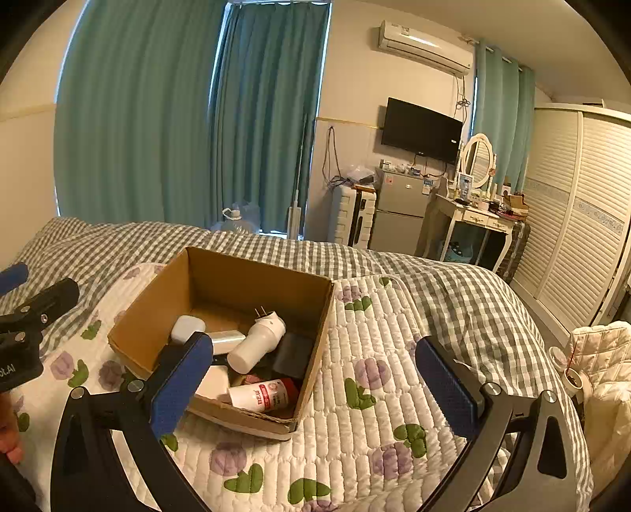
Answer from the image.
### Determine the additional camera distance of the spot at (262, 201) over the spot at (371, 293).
Around 1768 mm.

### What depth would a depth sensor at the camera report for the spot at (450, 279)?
Around 354 mm.

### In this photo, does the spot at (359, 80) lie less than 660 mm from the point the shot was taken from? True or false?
False.

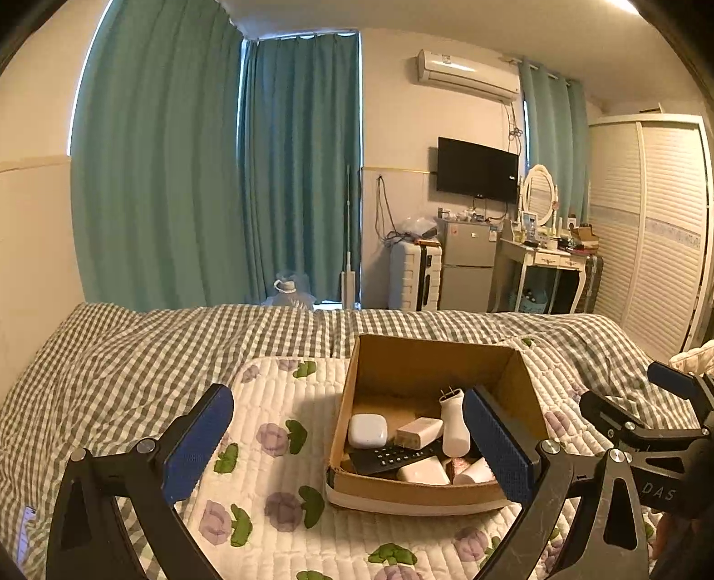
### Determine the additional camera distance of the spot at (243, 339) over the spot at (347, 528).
Around 226 mm.

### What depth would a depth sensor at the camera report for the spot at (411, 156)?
Around 1954 mm.

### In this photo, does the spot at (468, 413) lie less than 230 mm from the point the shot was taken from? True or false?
True.

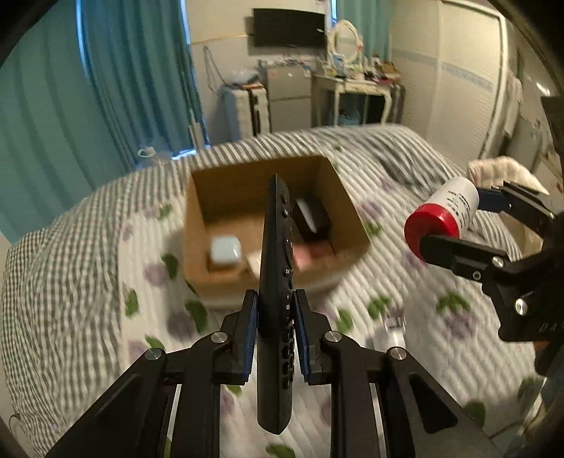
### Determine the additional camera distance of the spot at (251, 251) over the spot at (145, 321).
Around 89 mm.

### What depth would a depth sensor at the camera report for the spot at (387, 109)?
Around 1792 mm.

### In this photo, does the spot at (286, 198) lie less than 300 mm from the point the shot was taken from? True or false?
True.

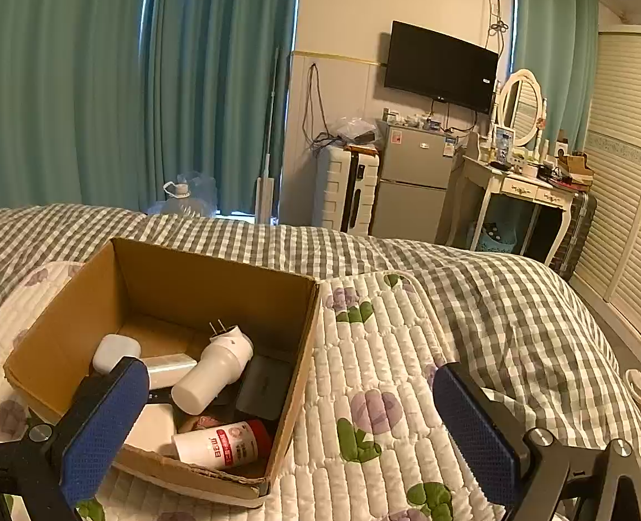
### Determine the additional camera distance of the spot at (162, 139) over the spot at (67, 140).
Around 871 mm.

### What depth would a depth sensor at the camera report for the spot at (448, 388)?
Around 90 mm.

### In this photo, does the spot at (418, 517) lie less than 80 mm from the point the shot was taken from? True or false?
False.

